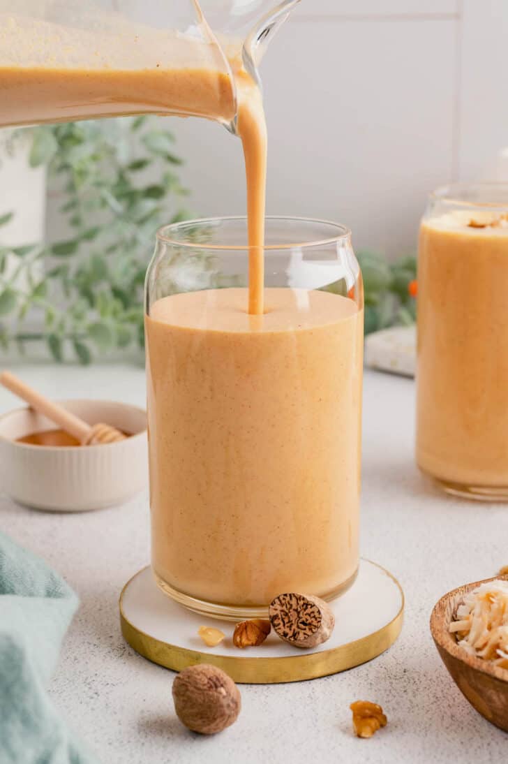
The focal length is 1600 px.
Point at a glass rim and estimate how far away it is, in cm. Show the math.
Location: (244, 246)
Endpoints: (155, 233), (349, 233)
Apparent size = 349 - 155 = 194 px
True size ≈ 6.7 cm
Depth = focal length × true size / apparent size = 1600 × 6.7 / 194 = 55.3 cm
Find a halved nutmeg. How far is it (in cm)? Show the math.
Location: (301, 619)
Endpoints: (268, 608), (332, 630)
Apparent size = √((332 - 268)² + (630 - 608)²) = 68 px
True size ≈ 2.3 cm
Depth = focal length × true size / apparent size = 1600 × 2.3 / 68 = 54.1 cm
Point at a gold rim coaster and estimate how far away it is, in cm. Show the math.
Location: (275, 656)
Endpoints: (123, 635), (401, 626)
Apparent size = √((401 - 123)² + (635 - 626)²) = 278 px
True size ≈ 9.6 cm
Depth = focal length × true size / apparent size = 1600 × 9.6 / 278 = 55.3 cm
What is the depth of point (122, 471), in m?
0.68
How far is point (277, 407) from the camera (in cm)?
53.3
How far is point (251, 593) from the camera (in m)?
0.55
